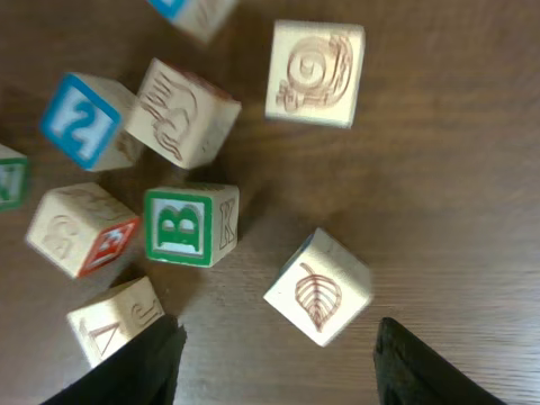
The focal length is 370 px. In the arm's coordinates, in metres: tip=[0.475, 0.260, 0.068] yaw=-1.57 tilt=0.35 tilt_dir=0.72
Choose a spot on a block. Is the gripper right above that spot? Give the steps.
Block: pixel (320, 294)
Where the gripper would land: (303, 275)
Offset right in the picture ≈ 0.006 m
Offset up in the picture ≈ -0.007 m
Picture right, in the arm's axes = (cos(yaw), sin(yaw)) = (cos(-1.57), sin(-1.57)) = (0.001, -1.000)
Picture up, in the arm's axes = (-sin(yaw), cos(yaw)) = (1.000, 0.001)
Move = offset right * picture right + offset up * picture up = 0.006 * (0.001, -1.000) + (-0.007) * (1.000, 0.001) = (-0.007, -0.006) m
Target = tip + move = (0.475, 0.260) + (-0.007, -0.006) = (0.468, 0.254) m
Length of the move = sqrt((-0.007)^2 + (-0.006)^2) = 0.009 m
Lined up (within 0.02 m)? 0.009 < 0.02, so yes
